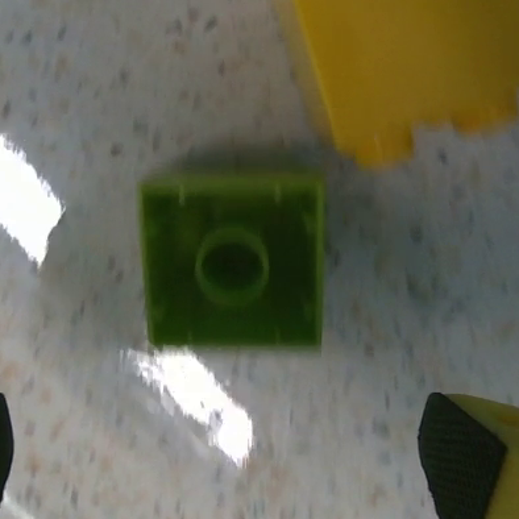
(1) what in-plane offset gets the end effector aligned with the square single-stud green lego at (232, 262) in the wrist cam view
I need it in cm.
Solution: I'd say 0.3 centimeters right and 2.5 centimeters up.
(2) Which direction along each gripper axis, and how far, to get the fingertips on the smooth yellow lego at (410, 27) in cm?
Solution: To get to the smooth yellow lego at (410, 27): 2.6 centimeters right, 6.6 centimeters up and 0.7 centimeters forward.
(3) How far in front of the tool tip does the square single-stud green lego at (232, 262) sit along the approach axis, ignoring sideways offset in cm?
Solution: Roughly 1.4 centimeters.
